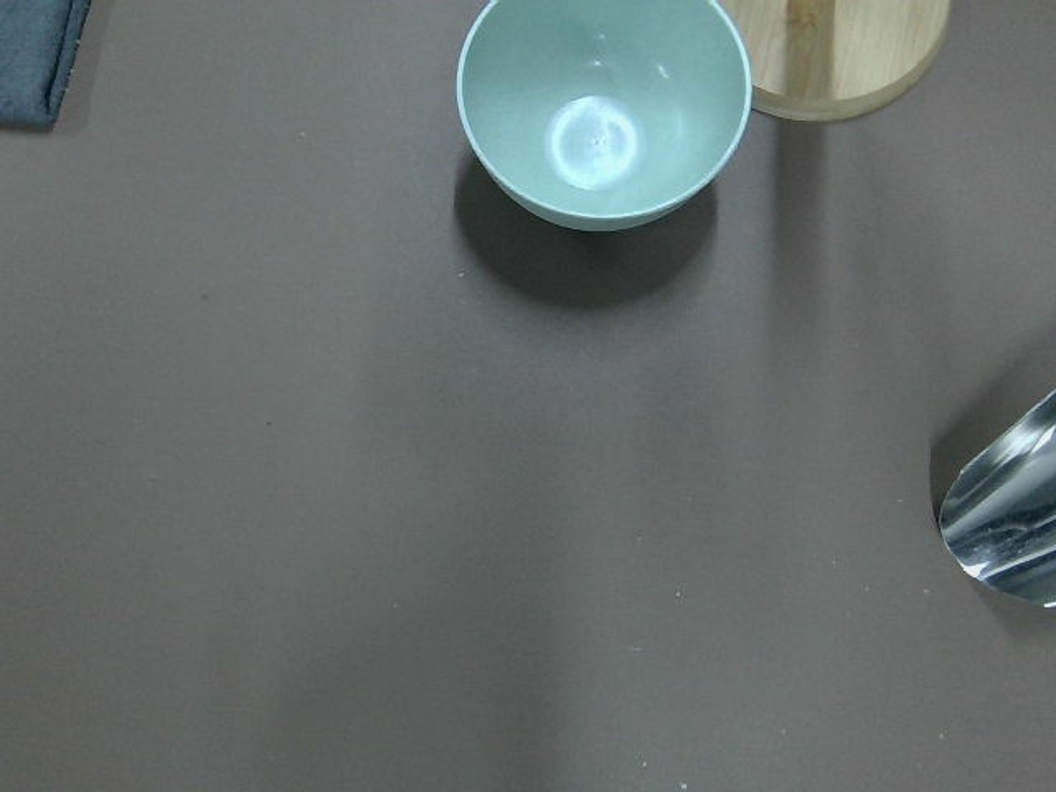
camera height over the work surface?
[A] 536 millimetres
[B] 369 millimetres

B

